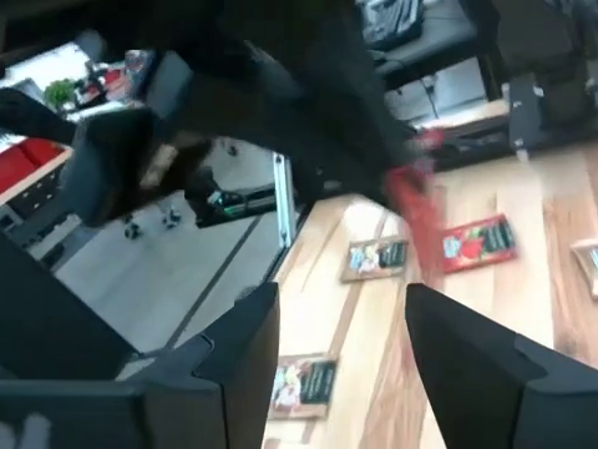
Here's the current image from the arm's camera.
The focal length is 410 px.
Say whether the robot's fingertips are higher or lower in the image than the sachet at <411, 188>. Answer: lower
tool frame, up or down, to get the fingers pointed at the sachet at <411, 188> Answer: up
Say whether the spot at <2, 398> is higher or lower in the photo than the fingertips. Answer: lower
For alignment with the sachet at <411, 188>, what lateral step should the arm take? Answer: 2.0 centimetres right
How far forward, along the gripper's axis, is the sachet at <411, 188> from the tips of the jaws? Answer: 1.8 centimetres
